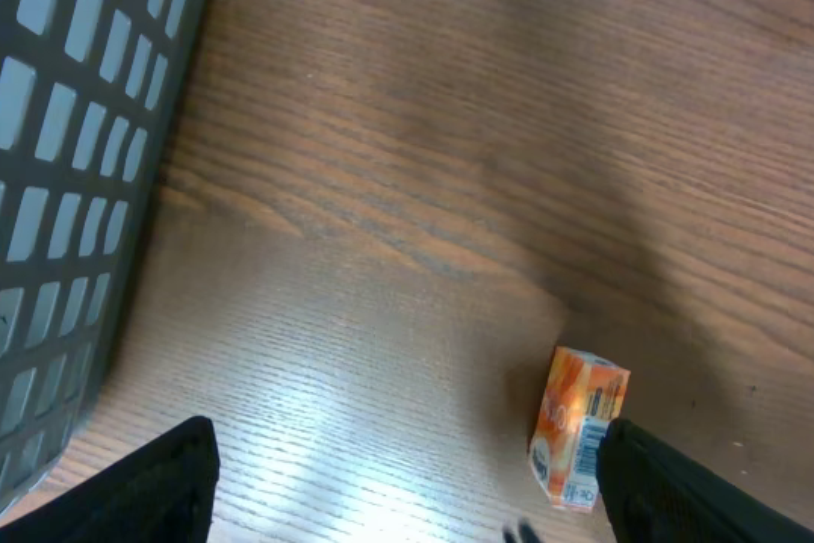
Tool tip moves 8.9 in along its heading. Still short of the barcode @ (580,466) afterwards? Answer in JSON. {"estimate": false}
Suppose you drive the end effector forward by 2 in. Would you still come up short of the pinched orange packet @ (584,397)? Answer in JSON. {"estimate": true}
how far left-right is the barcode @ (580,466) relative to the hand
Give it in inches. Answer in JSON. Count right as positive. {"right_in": 3.5}
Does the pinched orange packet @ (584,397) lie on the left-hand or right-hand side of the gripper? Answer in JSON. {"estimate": "right"}
